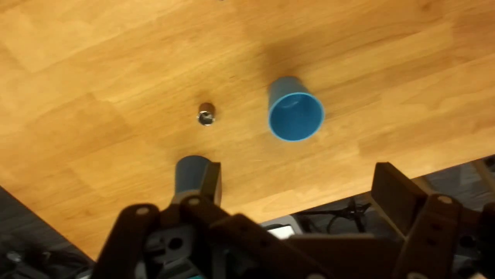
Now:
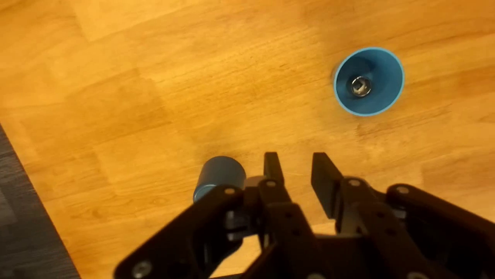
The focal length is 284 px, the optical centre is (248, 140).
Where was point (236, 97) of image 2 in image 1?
[194, 107]
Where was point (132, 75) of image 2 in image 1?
[87, 100]
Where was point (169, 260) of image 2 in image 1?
on the gripper
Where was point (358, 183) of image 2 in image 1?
on the gripper
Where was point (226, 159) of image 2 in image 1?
[195, 157]
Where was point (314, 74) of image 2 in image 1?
[262, 81]
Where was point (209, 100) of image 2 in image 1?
[169, 113]
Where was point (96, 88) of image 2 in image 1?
[54, 115]
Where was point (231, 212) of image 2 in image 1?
on the gripper
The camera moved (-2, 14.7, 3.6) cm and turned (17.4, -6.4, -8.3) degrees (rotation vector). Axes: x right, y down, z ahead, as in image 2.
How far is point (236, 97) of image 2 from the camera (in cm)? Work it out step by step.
Same point in image 1: (194, 107)
Lens distortion: small
Corrected for the turn = (194, 107) rotated by (-17.4, 6.4, 8.3) degrees = (225, 188)
Disparity in y = 188 − 97 = 91 px
Pixels from centre = 188 − 140 = 48 px
Depth = (focal length × move down − pixels from centre × move ahead) ÷ disparity = (284 × 14.7 − 48 × 3.6) ÷ 91 = (4174.8 − 172.8) ÷ 91 = 4002 ÷ 91 = 44.0 cm
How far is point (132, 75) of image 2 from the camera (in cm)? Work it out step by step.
Same point in image 1: (87, 100)
Lens distortion: small
Corrected for the turn = (87, 100) rotated by (-17.4, 6.4, 8.3) degrees = (128, 167)
Disparity in y = 167 − 75 = 92 px
Pixels from centre = 167 − 140 = 27 px
Depth = (focal length × move down − pixels from centre × move ahead) ÷ disparity = (284 × 14.7 − 27 × 3.6) ÷ 92 = (4174.8 − 97.2) ÷ 92 = 4077.6 ÷ 92 = 44.3 cm
